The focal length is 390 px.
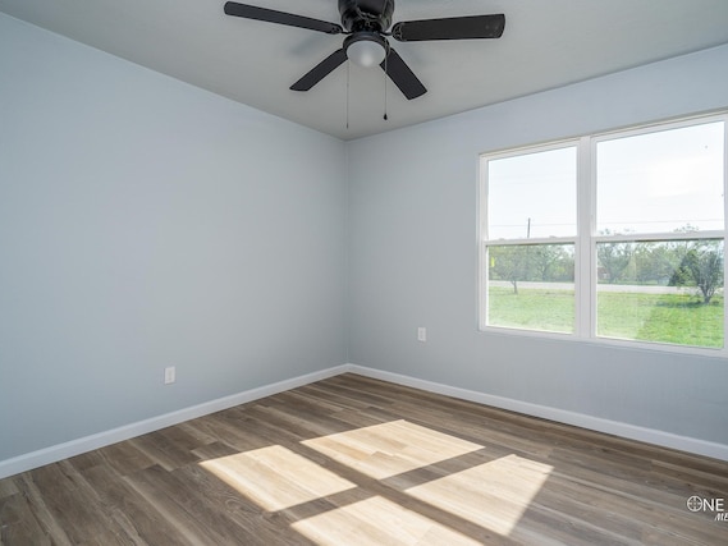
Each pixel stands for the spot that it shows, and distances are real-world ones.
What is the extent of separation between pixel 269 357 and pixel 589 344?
2698 mm

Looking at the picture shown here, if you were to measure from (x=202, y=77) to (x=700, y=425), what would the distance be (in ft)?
13.6

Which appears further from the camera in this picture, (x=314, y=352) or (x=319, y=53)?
(x=314, y=352)

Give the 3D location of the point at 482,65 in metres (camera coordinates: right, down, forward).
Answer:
(0.82, -1.42, 2.62)

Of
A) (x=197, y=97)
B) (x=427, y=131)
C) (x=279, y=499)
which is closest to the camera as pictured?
(x=279, y=499)

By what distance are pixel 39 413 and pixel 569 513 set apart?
9.82 ft

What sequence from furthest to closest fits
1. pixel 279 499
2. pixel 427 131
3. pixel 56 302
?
pixel 427 131 > pixel 56 302 > pixel 279 499

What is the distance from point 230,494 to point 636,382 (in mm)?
2668

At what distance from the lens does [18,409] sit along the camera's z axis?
232 centimetres

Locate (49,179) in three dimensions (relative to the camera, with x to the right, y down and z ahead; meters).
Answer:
(-1.88, -0.56, 2.41)

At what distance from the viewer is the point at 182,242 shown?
9.94ft

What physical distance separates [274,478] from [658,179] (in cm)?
313

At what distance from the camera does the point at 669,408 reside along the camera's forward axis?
2.47 meters

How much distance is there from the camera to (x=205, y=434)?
9.19 ft

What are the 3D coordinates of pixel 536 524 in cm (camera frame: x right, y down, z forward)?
(81, 117, 176)

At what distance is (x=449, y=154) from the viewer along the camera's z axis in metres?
3.54

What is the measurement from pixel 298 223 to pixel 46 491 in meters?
2.64

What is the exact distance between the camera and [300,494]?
6.76 ft

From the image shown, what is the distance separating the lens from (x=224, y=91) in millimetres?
3148

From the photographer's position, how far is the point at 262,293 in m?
3.59

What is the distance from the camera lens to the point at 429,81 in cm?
286

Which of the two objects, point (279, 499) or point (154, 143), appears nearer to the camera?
point (279, 499)

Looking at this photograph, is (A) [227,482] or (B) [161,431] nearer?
(A) [227,482]
